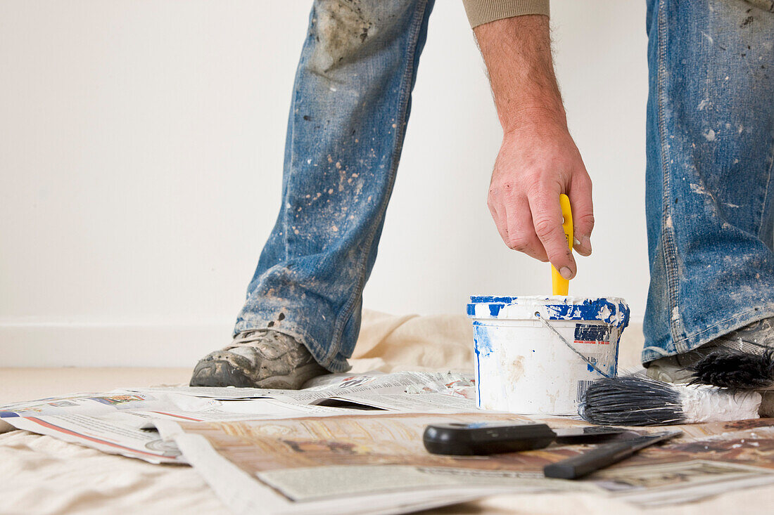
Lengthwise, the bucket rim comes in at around 173 mm.
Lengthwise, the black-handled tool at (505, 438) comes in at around 176 mm.
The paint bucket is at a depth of 981 mm.
